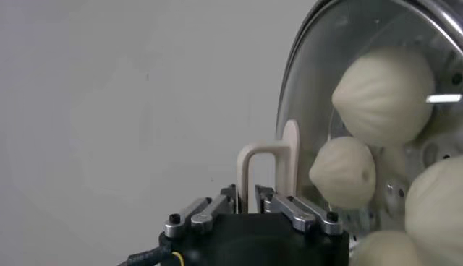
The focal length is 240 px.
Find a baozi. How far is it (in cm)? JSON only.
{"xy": [341, 173], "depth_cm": 22.6}
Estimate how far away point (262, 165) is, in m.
0.525
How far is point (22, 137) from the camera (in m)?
0.498
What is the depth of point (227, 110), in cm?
50.7
